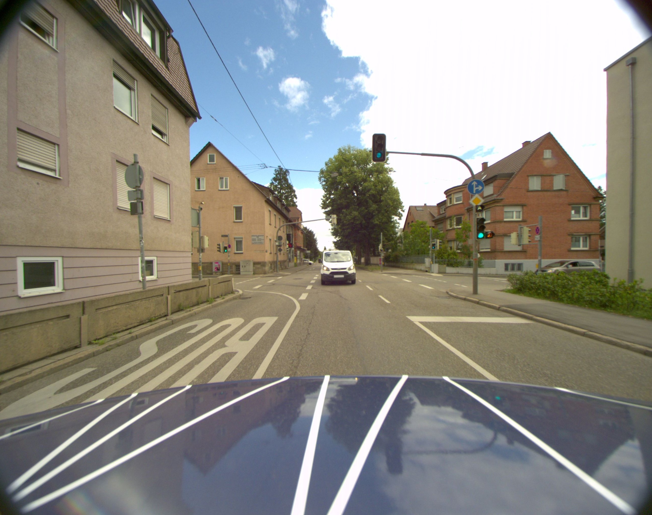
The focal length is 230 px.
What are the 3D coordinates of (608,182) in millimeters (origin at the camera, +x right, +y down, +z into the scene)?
(12025, -3204, 9761)

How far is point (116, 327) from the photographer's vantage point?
4.67 m

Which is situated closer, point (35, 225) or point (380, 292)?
point (35, 225)

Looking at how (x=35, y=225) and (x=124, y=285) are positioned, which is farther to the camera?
(x=124, y=285)

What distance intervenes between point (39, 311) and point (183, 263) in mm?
4863

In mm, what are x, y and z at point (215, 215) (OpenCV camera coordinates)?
(-10502, -3927, 22096)

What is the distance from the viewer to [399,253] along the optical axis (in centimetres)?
3358

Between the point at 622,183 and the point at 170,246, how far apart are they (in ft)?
59.7

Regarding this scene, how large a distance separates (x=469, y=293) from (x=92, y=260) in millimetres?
12815

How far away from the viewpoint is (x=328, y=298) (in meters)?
9.24

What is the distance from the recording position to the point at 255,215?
22077mm

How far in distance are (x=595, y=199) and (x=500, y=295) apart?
2352cm

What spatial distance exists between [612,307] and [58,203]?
1381cm

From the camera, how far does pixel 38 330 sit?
3437 millimetres

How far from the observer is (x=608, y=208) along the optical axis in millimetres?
9738

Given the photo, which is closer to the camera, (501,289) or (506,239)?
(501,289)

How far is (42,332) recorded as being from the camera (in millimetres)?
3507

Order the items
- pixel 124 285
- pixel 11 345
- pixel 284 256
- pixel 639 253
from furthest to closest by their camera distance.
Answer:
pixel 284 256, pixel 639 253, pixel 124 285, pixel 11 345

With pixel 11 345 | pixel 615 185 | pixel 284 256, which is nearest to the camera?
pixel 11 345

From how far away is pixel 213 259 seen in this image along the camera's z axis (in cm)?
2220

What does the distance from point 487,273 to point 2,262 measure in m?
27.7

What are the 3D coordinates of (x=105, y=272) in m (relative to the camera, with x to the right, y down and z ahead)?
(-5.99, 0.41, 6.32)

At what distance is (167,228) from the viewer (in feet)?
28.7
